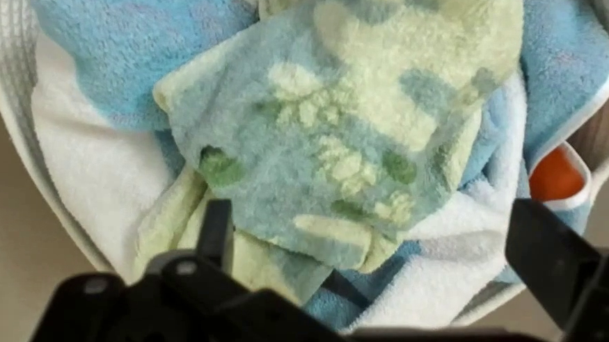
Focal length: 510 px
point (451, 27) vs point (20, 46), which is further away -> point (20, 46)
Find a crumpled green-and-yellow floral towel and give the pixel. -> (311, 108)
